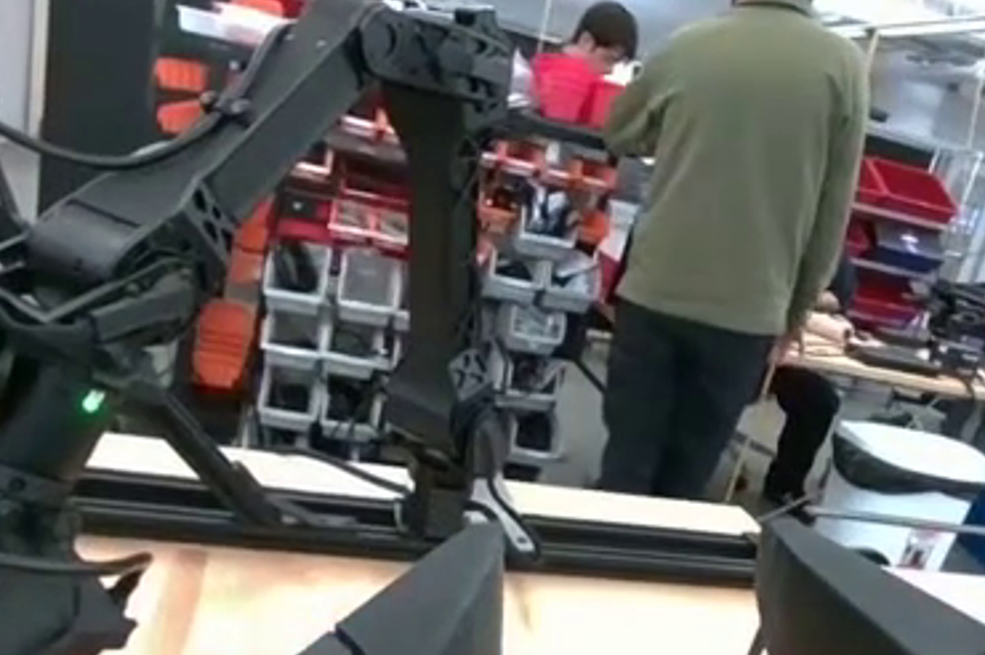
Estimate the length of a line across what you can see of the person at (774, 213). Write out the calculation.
True size ≈ 40.5 cm
Endpoints: (641, 210), (848, 215)
Size in the image = sqrt((848 - 641)^2 + (215 - 210)^2) = 207 px
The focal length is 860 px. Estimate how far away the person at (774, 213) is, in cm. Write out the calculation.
Depth = focal length * true size / size in the image = 860 * 40.5 / 207 = 168.3 cm
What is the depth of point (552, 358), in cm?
239.0
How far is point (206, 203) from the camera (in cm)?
40.7
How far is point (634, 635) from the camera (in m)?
0.680
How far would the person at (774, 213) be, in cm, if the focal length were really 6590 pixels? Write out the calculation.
Depth = focal length * true size / size in the image = 6590 * 40.5 / 207 = 1289.3 cm
